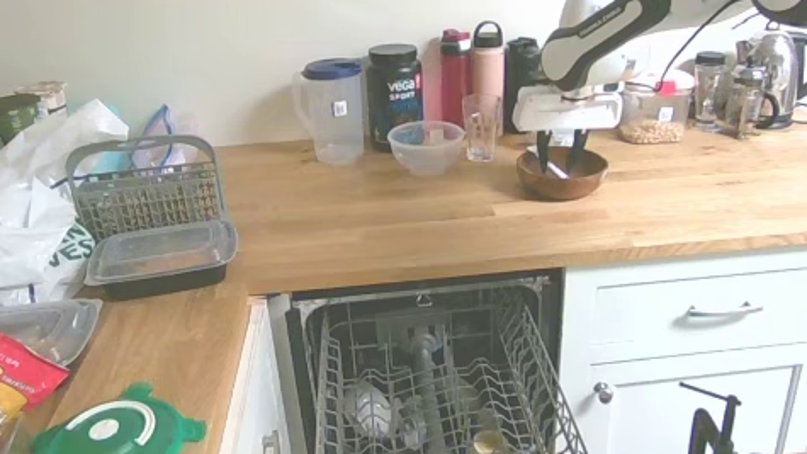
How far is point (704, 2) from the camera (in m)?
0.861
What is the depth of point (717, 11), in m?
0.864
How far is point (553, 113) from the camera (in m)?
1.215
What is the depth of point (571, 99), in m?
1.196
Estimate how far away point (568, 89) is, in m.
1.050
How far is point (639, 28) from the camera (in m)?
0.913
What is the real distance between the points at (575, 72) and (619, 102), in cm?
24.1
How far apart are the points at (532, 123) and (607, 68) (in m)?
0.209
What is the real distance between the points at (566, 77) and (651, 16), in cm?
17.0
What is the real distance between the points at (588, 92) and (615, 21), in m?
0.250
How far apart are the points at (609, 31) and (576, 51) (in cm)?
6.5
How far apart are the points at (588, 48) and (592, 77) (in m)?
0.062
